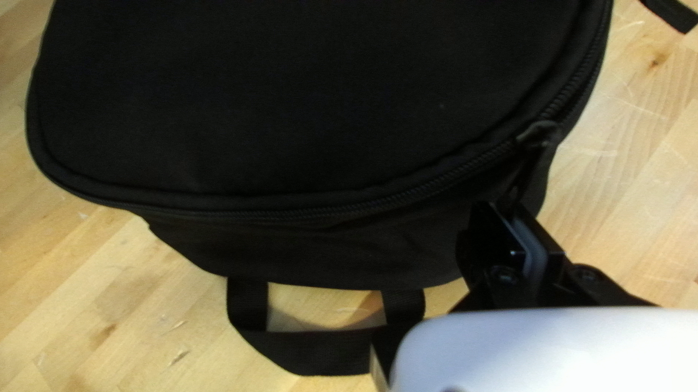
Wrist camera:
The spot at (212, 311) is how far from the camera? 25.2 cm
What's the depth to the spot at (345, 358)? 22.5 cm
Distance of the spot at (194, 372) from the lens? 23.9 cm
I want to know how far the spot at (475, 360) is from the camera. 7.2 cm
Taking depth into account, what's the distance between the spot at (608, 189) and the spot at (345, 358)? 20.3 cm
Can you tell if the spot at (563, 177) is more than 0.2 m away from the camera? Yes
